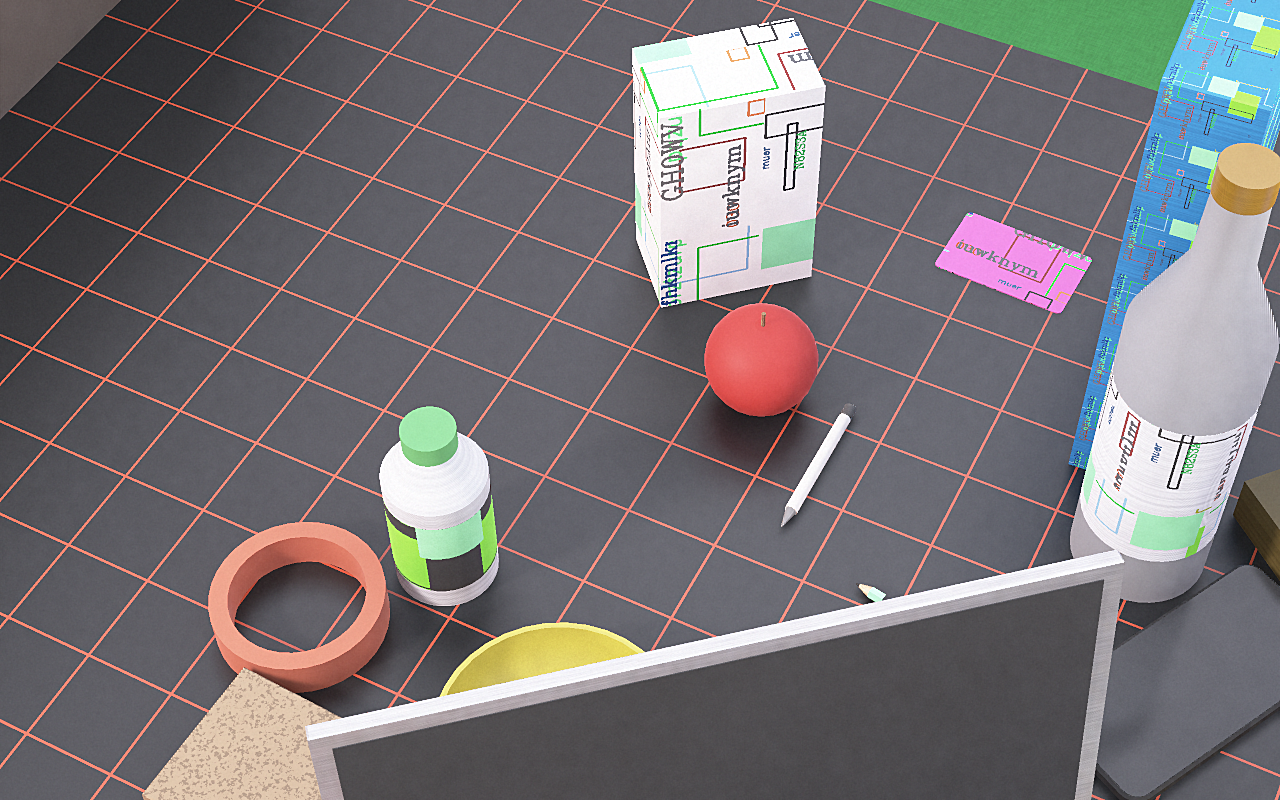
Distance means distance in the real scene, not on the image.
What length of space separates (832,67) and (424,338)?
361 millimetres

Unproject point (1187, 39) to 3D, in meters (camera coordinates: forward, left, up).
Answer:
(1.008, -0.264, 0.174)

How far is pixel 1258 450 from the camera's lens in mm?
1228

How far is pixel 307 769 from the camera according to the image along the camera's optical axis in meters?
1.077

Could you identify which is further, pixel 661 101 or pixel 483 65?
pixel 483 65

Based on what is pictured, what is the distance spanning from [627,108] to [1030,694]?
1.982 feet

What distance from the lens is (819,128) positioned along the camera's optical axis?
121.9 cm

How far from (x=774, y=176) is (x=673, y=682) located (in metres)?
0.440

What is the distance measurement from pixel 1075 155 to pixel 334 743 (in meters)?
0.734

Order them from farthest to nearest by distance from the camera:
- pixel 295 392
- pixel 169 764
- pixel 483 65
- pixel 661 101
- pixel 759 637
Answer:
pixel 483 65
pixel 295 392
pixel 661 101
pixel 169 764
pixel 759 637

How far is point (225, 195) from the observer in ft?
4.499

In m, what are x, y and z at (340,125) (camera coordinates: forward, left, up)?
(1.412, 0.202, 0.185)

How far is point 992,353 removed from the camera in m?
1.278

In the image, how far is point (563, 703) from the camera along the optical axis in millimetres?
877

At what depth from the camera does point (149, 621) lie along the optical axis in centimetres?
116.2

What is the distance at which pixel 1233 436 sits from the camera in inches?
41.47

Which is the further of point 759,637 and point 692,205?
point 692,205

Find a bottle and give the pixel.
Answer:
(439, 510)
